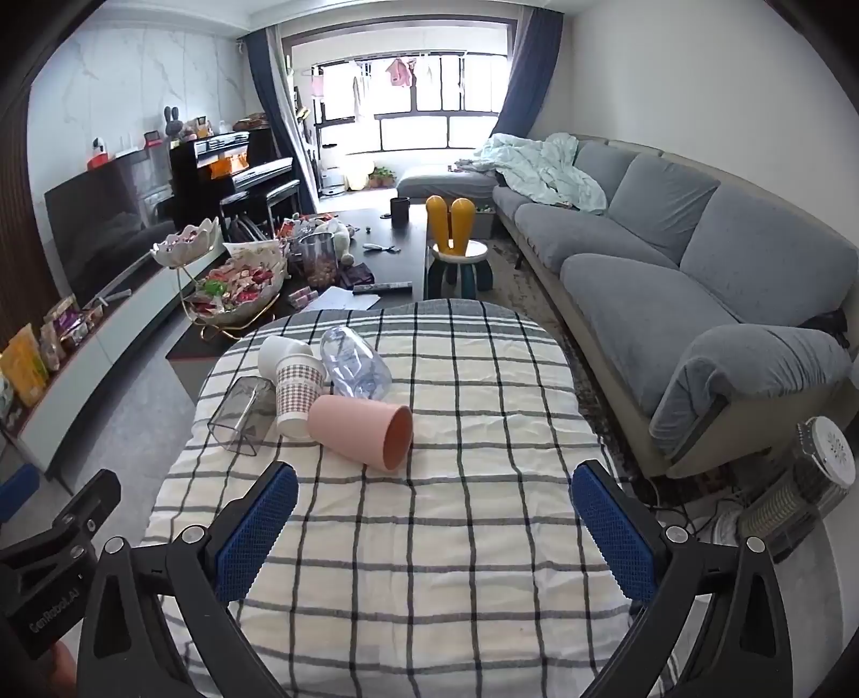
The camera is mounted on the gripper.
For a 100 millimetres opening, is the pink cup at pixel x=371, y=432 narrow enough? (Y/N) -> Y
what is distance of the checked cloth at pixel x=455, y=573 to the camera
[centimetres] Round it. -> 27 centimetres
